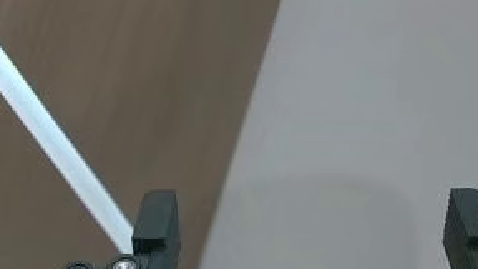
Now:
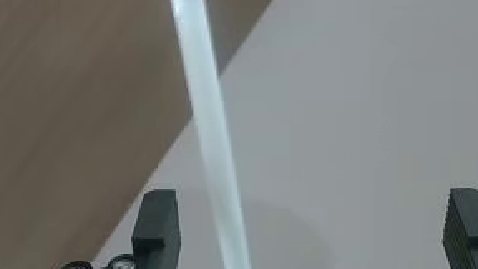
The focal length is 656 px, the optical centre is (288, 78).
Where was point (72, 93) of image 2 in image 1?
[107, 129]
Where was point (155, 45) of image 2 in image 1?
[174, 62]
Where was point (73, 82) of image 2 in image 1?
[104, 118]
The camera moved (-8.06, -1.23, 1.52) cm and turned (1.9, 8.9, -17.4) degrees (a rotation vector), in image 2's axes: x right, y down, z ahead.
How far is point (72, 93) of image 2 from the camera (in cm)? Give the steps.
In image 1: (107, 129)
Lens distortion: small
With the camera's turn undone = (107, 129) rotated by (-1.9, -8.9, 17.4) degrees = (-18, 78)
Parallax in x = -18 - 72 = -90 px
Pixels from centre = -18 - 288 = -306 px
Depth = (focal length · move right - pixels from centre · move ahead) / parallax = (656 · (-8.06) - (-306) · 1.52) / (-90) = (-5287.36 - (-465.12)) / (-90) = -4822.24 / (-90) = 53.6 cm
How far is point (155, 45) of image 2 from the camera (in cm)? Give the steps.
In image 1: (174, 62)
Lens distortion: small
With the camera's turn undone = (174, 62) rotated by (-1.9, -8.9, 17.4) degrees = (74, 33)
Parallax in x = 74 - 155 = -81 px
Pixels from centre = 74 - 288 = -214 px
Depth = (focal length · move right - pixels from centre · move ahead) / parallax = (656 · (-8.06) - (-214) · 1.52) / (-81) = (-5287.36 - (-325.28)) / (-81) = -4962.08 / (-81) = 61.3 cm
